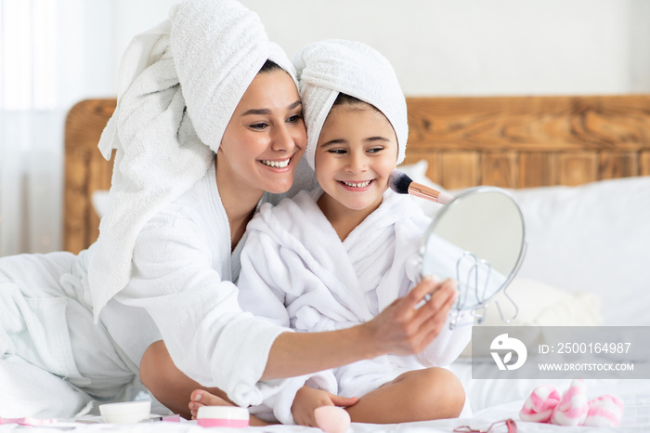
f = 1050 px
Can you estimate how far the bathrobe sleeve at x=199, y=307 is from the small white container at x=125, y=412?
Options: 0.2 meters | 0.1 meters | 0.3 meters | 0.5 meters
0.2 meters
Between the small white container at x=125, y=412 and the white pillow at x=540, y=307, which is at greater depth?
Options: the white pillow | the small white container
the white pillow
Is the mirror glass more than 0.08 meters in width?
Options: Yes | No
Yes
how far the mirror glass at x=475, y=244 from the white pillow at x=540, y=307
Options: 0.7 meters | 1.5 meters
0.7 meters
